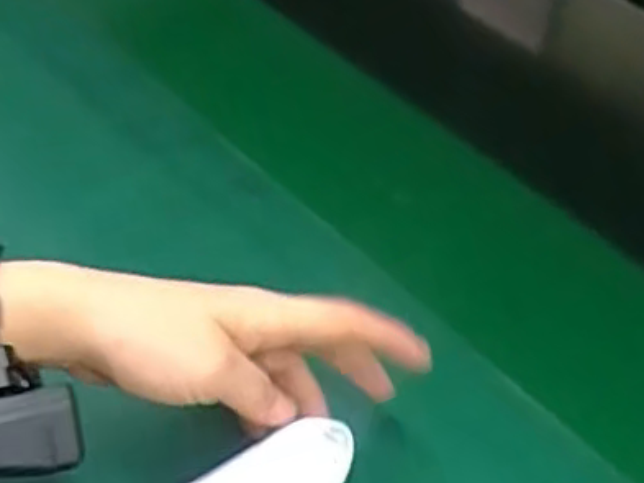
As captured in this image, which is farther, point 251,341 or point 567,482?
point 567,482

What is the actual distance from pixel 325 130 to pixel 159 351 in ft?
0.86

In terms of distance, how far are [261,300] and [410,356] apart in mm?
70

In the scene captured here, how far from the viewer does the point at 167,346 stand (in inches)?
14.10

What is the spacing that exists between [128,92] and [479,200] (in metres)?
0.24

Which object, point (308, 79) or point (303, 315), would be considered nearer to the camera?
point (303, 315)

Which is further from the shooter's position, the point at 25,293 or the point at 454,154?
the point at 454,154

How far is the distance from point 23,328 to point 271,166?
0.26m

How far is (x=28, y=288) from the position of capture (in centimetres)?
35.9

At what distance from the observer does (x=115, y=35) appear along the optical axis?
0.69 metres

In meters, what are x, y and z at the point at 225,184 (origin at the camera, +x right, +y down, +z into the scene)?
(-0.060, -0.035, 0.587)

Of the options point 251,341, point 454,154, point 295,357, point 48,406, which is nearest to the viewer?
point 48,406

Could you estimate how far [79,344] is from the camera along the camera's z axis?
14.02 inches

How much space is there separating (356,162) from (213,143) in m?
0.09

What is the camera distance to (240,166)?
0.59 m

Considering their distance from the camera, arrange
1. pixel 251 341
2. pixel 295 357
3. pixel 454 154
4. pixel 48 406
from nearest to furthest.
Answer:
pixel 48 406, pixel 251 341, pixel 295 357, pixel 454 154

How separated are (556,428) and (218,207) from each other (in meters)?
0.24

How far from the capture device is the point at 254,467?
398 mm

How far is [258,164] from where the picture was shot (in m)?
0.58

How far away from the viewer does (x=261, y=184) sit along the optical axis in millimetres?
581

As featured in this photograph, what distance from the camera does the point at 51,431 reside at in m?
0.33

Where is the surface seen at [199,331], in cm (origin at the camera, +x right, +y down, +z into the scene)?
(-4.8, 3.5, 36.2)

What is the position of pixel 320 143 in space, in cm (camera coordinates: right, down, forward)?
(-0.2, -6.0, 58.6)
